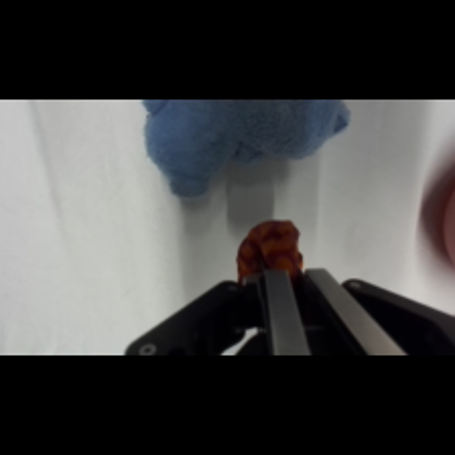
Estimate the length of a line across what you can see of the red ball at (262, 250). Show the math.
True span: about 3.4 cm
Endpoints: (239, 253), (298, 247)
Span in pixels = sqrt((298 - 239)^2 + (253 - 247)^2) = 59 px
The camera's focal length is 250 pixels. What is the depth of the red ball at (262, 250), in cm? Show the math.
Distance = focal length * true span / span in pixels = 250 * 3.4 / 59 = 14.4 cm
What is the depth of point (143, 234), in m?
0.25
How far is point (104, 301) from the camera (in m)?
0.27
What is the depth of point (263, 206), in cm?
24.5
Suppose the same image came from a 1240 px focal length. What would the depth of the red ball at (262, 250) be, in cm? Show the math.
Distance = focal length * true span / span in pixels = 1240 * 3.4 / 59 = 71.5 cm
